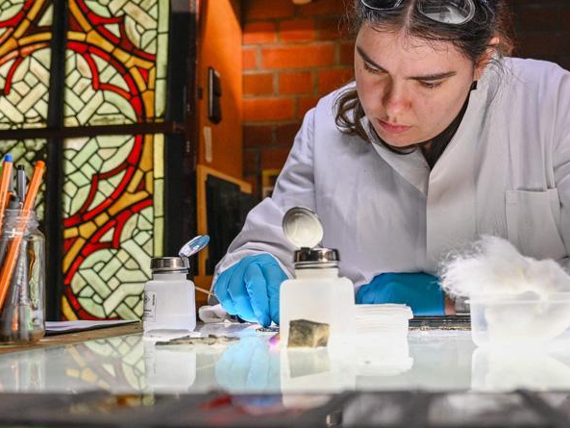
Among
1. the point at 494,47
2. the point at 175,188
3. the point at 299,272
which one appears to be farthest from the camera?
the point at 175,188

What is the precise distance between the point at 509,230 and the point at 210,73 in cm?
162

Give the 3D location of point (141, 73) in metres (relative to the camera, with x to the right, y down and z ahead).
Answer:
(-0.55, -0.53, 3.28)

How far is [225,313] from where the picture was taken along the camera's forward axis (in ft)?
5.45

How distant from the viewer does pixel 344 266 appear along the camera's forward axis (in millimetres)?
2224

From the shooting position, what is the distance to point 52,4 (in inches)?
133

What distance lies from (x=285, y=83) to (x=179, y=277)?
2.49 m

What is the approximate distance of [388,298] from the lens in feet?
5.82

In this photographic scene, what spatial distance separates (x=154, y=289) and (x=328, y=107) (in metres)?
1.14

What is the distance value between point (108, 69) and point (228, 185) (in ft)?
2.14

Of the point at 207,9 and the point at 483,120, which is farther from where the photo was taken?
the point at 207,9

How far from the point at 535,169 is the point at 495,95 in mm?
208

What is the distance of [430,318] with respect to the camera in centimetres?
145

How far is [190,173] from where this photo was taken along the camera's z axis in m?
3.20

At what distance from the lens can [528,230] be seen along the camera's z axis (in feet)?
6.79

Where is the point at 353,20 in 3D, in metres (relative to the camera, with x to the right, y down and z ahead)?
(0.15, -0.44, 1.94)

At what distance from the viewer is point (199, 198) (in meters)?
3.22

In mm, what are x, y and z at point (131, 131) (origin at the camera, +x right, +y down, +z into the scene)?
(-581, -311, 3245)

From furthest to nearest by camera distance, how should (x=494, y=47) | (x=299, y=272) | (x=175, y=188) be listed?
1. (x=175, y=188)
2. (x=494, y=47)
3. (x=299, y=272)

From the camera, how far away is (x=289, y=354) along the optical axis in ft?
3.08

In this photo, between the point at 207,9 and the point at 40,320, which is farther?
the point at 207,9

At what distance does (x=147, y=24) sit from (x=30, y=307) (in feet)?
7.65

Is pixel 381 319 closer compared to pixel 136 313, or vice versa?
pixel 381 319
